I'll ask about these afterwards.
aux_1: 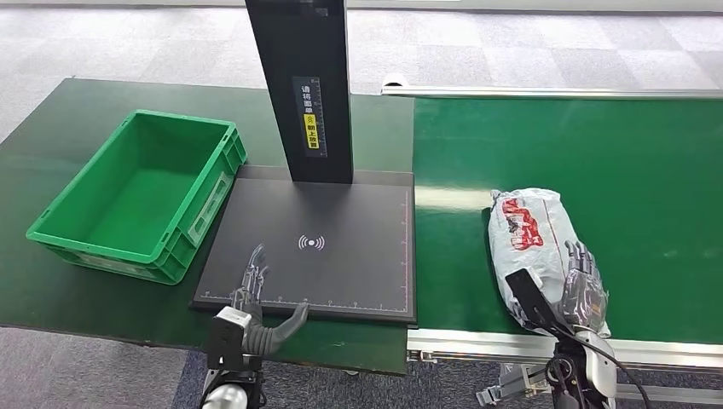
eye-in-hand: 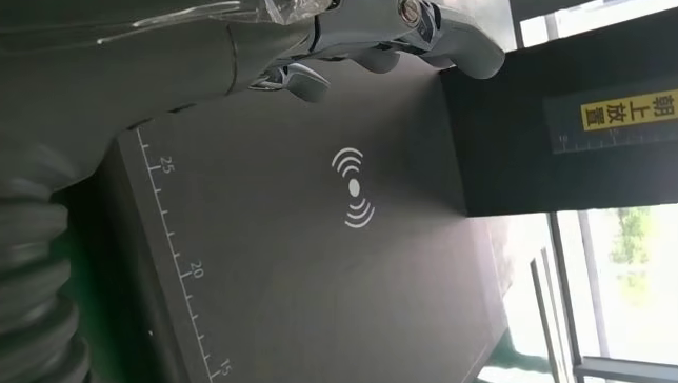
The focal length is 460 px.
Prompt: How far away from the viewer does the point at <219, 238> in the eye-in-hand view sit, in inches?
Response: Around 9 inches.

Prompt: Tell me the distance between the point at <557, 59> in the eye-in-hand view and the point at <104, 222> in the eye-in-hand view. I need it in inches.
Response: Around 14 inches.

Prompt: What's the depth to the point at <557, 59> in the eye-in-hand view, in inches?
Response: Around 14 inches.

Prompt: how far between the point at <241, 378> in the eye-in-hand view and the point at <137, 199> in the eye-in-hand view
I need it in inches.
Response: Around 4 inches.

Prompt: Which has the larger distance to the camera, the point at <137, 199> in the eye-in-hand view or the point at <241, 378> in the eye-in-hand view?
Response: The point at <241, 378> in the eye-in-hand view.

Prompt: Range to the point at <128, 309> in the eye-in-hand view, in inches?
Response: Around 8 inches.

